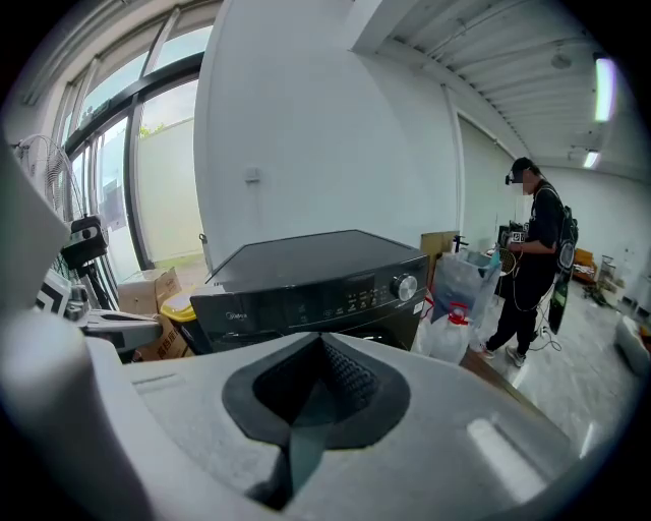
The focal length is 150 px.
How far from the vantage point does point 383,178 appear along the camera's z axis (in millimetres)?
1023

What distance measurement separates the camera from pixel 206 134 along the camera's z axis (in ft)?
2.181

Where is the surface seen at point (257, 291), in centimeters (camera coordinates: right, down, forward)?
(-12.2, 6.6, 26.9)

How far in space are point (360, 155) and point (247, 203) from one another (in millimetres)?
822

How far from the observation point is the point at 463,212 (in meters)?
1.294

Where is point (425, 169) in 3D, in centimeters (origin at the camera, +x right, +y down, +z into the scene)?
(89.7, -76.1, 108.1)

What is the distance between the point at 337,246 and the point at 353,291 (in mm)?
216

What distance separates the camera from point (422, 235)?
1256mm

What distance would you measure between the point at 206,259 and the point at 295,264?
0.365 metres

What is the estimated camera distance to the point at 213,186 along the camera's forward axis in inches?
30.62

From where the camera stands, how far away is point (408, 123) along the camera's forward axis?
0.931 meters

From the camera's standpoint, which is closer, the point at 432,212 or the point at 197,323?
the point at 197,323

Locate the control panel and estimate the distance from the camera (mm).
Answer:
(336, 295), 300 mm

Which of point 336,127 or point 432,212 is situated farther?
point 432,212

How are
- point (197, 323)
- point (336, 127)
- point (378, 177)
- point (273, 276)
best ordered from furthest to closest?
1. point (378, 177)
2. point (336, 127)
3. point (197, 323)
4. point (273, 276)

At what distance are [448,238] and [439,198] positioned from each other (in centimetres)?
41.1

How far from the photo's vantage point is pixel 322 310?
30.3 centimetres

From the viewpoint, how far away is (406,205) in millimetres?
1131
